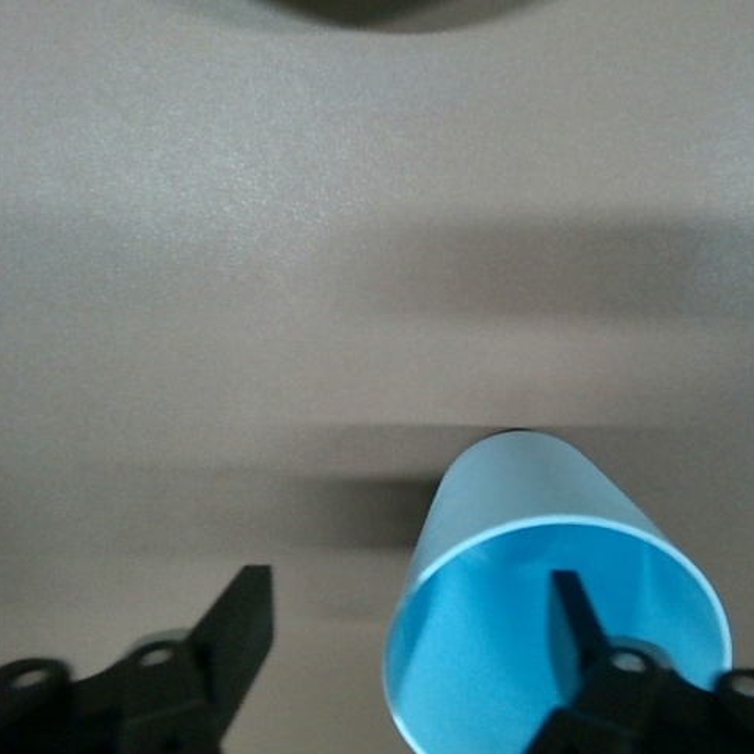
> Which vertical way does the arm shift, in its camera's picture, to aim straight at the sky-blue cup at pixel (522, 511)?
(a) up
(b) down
a
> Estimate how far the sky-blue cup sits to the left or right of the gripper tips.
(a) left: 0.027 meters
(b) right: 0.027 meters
b
